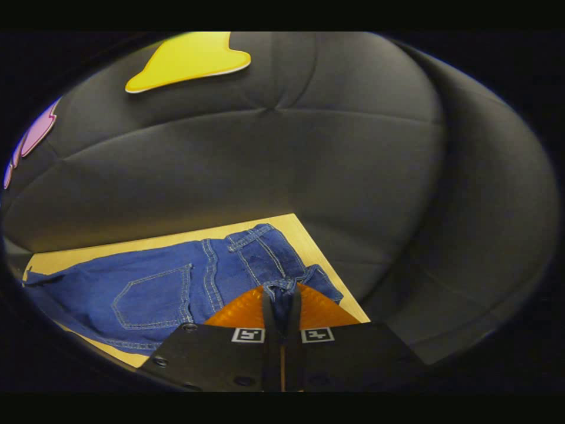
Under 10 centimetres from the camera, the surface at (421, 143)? no
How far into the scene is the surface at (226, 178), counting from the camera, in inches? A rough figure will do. Depth: 11 inches.
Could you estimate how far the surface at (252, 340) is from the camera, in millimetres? Estimated at 63 millimetres.
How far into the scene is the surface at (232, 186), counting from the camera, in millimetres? The camera is 280 millimetres from the surface at (232, 186).
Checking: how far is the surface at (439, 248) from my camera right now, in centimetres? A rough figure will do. Looks like 27 centimetres.
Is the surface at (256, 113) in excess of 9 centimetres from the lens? yes
